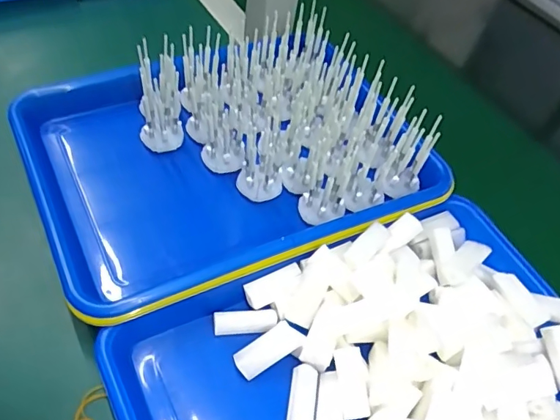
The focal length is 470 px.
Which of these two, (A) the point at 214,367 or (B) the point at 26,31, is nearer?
(A) the point at 214,367

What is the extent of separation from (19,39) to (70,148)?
0.220 metres

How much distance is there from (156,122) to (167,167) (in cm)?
4.2

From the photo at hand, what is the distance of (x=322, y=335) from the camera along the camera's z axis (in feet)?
1.075

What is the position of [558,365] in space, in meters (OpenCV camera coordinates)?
(0.200, 0.114, 0.356)

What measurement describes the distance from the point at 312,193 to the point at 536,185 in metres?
1.433

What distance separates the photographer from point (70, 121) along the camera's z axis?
0.441 meters

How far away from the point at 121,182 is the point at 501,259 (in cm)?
32.0

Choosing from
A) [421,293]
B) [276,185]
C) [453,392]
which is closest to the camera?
[453,392]

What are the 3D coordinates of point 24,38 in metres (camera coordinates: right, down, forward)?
(-0.298, -0.199, 0.548)

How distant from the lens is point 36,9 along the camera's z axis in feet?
1.885

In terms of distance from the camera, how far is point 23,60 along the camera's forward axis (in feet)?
1.715

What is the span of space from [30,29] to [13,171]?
23.9cm

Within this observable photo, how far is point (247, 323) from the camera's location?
34.3cm

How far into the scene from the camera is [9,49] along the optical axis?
1.752 feet

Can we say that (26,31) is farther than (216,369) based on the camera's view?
Yes

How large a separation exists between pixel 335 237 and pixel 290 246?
1.54 inches

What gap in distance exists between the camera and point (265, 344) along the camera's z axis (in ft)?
1.074

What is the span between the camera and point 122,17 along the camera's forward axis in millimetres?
604

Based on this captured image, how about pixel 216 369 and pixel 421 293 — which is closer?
pixel 216 369

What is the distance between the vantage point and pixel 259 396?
1.034ft

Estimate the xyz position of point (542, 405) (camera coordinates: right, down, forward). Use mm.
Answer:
(175, 133, 327)

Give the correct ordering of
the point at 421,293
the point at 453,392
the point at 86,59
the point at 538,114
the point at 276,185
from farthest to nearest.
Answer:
the point at 538,114 → the point at 86,59 → the point at 276,185 → the point at 421,293 → the point at 453,392
